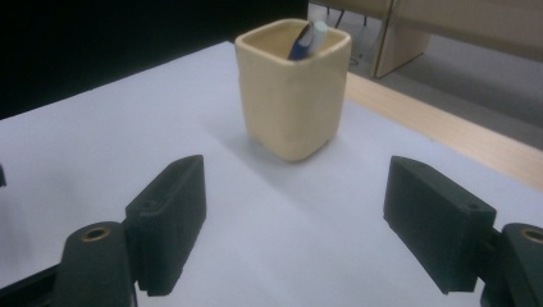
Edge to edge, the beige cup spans 0.099 metres.
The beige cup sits 0.221 metres from the camera.
